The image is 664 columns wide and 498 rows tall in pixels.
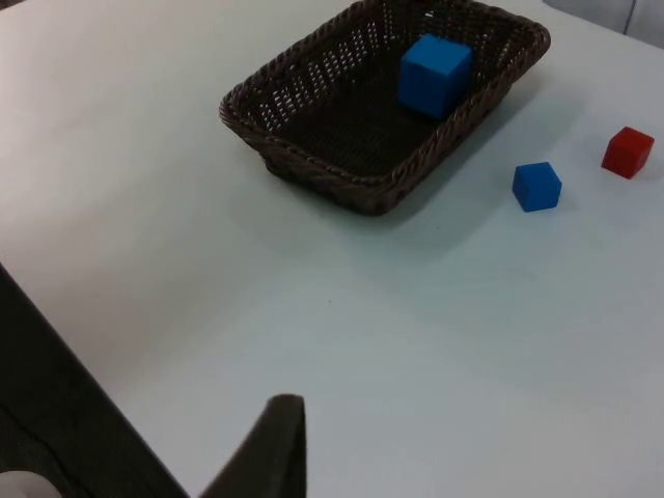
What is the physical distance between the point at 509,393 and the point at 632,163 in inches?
10.29

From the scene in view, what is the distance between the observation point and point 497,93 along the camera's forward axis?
1.865 feet

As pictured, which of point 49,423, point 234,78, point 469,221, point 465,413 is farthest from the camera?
point 49,423

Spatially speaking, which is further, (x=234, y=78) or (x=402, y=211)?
(x=234, y=78)

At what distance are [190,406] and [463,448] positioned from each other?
0.187m

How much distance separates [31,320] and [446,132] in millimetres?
368

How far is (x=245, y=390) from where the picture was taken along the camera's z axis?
447 millimetres

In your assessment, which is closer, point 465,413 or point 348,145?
point 465,413

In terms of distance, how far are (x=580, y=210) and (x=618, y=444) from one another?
218 mm

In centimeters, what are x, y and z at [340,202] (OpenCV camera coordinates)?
(0.9, -5.7, 55.9)

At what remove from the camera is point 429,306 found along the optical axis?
0.489 meters

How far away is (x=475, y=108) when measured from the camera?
1.793 feet

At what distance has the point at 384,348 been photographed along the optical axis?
465 millimetres

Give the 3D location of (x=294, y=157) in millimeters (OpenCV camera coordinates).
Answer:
(-30, -89, 513)

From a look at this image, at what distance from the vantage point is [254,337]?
18.76 inches

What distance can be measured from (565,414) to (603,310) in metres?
0.098

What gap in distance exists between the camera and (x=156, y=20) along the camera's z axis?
80.3cm

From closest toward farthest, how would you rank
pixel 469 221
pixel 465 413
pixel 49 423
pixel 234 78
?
pixel 465 413 < pixel 469 221 < pixel 234 78 < pixel 49 423

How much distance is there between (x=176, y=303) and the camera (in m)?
0.502

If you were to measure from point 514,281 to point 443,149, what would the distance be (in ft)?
0.410

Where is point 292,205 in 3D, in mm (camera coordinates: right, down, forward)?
(-35, -55, 571)

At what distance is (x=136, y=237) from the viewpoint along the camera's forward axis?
55.3 centimetres

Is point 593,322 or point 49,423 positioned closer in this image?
point 593,322
